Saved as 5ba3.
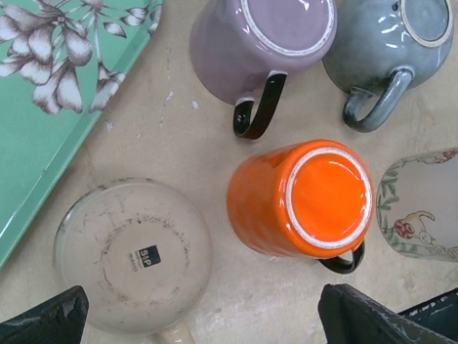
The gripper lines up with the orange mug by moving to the right.
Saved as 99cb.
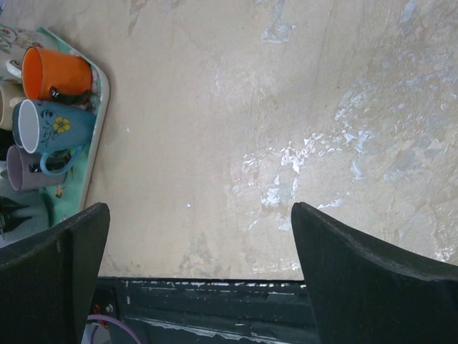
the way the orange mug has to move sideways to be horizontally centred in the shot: right.
